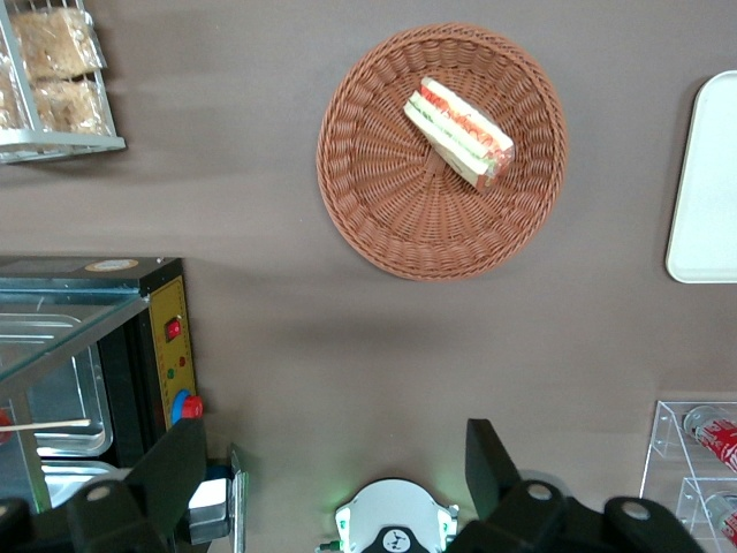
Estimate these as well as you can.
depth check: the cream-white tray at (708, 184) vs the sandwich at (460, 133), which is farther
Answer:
The farther one is the cream-white tray.
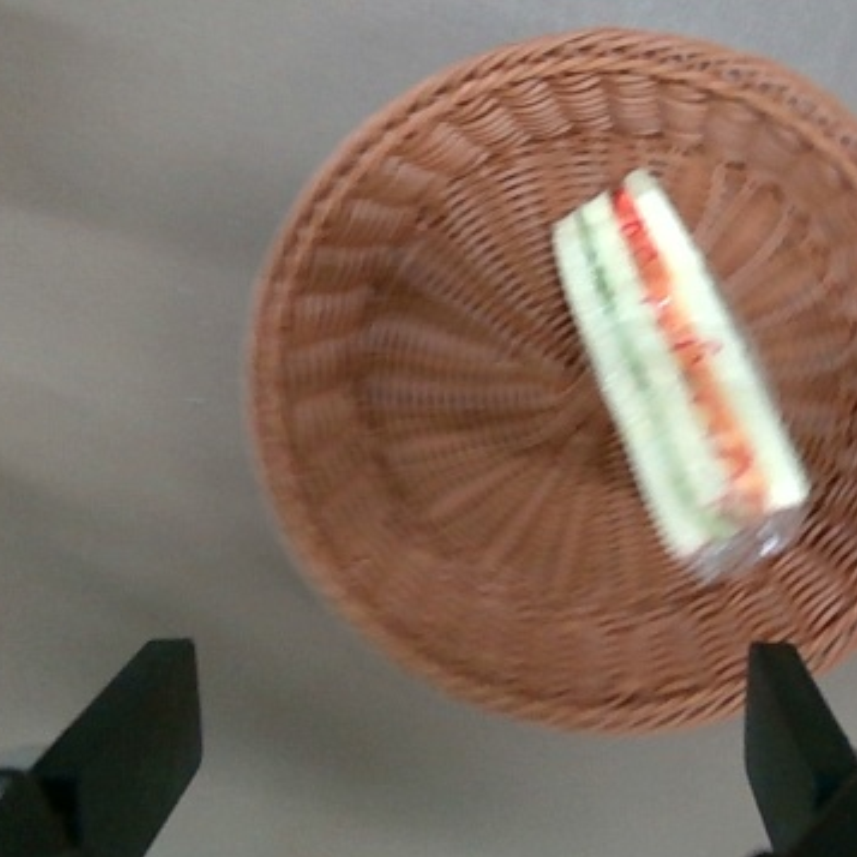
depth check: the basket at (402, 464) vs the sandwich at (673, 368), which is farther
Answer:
The farther one is the basket.
